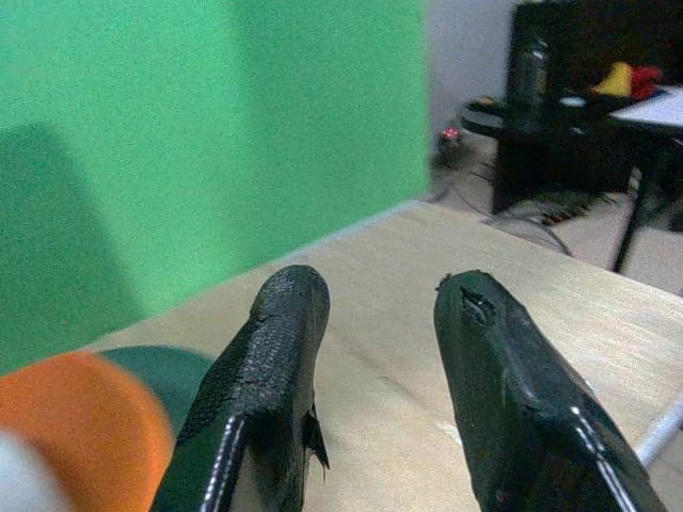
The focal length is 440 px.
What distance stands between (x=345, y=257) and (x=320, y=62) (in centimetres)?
20.1

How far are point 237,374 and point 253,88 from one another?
0.394 metres

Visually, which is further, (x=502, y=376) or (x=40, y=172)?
(x=40, y=172)

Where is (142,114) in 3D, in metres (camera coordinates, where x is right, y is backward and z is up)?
(-0.171, -0.365, 0.119)

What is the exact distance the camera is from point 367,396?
30.6 cm

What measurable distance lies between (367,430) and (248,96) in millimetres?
310

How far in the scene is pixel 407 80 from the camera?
0.495m

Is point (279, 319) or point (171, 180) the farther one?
point (171, 180)

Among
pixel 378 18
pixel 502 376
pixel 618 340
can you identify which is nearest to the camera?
pixel 502 376

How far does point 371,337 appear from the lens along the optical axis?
0.357 metres

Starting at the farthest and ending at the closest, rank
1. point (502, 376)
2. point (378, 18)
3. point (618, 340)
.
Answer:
point (378, 18) → point (618, 340) → point (502, 376)

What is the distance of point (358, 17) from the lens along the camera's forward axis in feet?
1.437

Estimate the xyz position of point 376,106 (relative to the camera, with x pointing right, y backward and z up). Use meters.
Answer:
(0.034, -0.484, 0.167)

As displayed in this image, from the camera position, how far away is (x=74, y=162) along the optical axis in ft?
1.148

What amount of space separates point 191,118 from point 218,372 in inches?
14.66

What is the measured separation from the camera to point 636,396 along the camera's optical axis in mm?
277

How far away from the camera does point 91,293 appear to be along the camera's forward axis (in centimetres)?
39.0

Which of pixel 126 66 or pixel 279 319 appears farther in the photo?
pixel 126 66

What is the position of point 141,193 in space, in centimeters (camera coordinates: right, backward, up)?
(-18.1, -38.5, 5.5)

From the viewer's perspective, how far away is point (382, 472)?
0.256 m

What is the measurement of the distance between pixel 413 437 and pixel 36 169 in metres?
0.343

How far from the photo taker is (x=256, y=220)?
453 mm

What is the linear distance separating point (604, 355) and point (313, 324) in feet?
1.001
